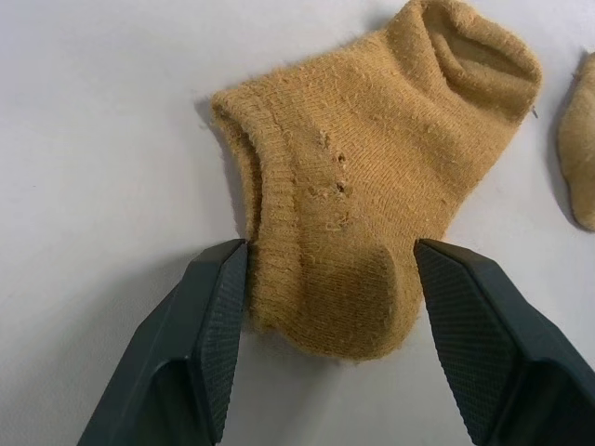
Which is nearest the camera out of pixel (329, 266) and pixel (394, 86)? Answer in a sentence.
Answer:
Weighing pixel (329, 266) against pixel (394, 86) for camera distance, the nearer is pixel (329, 266).
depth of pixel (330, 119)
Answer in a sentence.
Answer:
As far as I can tell, pixel (330, 119) is 122 millimetres from the camera.
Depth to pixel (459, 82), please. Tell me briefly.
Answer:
The distance between the lens and pixel (459, 82) is 163 millimetres.
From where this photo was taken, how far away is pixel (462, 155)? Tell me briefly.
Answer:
From the lens, pixel (462, 155) is about 143 millimetres away.
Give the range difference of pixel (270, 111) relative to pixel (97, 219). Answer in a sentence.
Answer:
How much farther pixel (270, 111) is than pixel (97, 219) from the camera: 21 millimetres.
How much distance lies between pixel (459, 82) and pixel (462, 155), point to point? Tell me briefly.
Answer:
The estimated distance from pixel (462, 155) to pixel (459, 82) is 43 millimetres.
